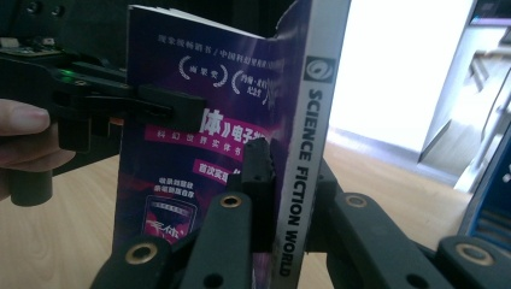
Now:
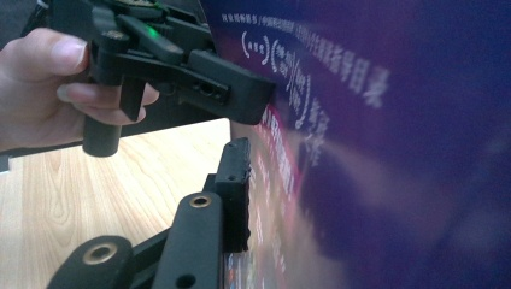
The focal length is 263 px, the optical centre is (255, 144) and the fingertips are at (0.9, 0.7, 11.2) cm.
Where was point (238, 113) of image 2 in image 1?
[182, 125]
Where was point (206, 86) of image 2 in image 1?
[155, 109]
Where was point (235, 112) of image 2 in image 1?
[180, 124]
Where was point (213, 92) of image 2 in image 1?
[160, 112]
